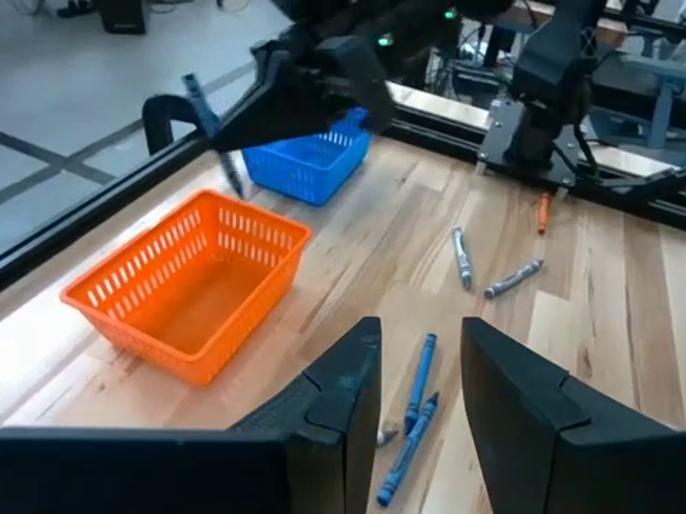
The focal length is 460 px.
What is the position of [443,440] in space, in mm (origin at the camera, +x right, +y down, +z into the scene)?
(72, 130, 321)

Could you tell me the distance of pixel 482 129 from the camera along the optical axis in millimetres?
648

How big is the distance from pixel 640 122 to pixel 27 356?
200.7cm

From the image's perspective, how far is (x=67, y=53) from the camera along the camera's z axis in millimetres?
2887

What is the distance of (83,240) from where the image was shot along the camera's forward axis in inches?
17.48

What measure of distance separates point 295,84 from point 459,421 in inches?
10.32

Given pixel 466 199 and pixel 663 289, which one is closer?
pixel 663 289

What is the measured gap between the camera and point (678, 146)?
165.0 cm

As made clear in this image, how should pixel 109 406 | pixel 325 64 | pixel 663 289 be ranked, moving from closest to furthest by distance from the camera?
1. pixel 325 64
2. pixel 109 406
3. pixel 663 289

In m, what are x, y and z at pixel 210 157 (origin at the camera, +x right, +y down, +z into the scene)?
(-0.156, -0.118, 0.568)

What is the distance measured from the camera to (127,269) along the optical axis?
364mm

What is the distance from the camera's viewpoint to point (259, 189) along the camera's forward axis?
0.530 m

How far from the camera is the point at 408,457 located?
1.013ft

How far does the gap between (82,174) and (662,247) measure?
6.909ft

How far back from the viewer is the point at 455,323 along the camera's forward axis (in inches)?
15.85

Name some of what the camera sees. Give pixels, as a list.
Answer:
- blue basket [303, 157]

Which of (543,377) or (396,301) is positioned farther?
(396,301)

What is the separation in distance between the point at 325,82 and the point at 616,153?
0.571 meters
